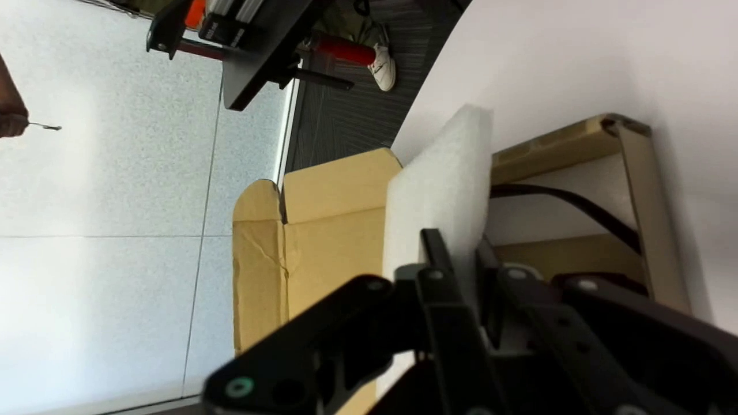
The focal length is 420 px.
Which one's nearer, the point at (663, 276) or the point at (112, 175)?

The point at (663, 276)

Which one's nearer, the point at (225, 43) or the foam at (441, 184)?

The foam at (441, 184)

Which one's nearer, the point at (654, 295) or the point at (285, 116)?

The point at (654, 295)

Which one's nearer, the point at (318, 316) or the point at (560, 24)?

The point at (318, 316)

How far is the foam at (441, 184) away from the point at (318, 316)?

Approximately 0.088 m

